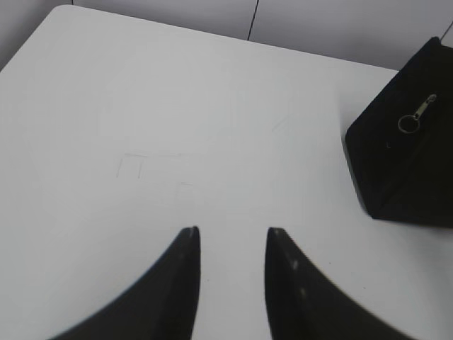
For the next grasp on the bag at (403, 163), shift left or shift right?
The answer is right.
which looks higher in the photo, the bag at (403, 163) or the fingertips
The bag at (403, 163) is higher in the photo.
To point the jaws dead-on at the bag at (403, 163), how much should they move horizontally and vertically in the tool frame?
Shift 172 mm right and 53 mm down.
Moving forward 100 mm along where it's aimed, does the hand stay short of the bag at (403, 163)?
Yep
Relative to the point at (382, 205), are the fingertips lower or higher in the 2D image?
The fingertips are lower in the 2D image.
